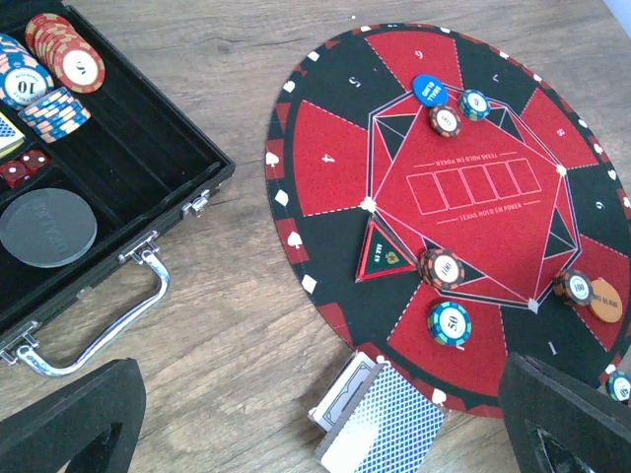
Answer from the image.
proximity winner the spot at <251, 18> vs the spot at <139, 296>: The spot at <139, 296>.
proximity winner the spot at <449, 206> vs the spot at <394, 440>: The spot at <394, 440>.
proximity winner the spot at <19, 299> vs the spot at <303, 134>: The spot at <19, 299>.
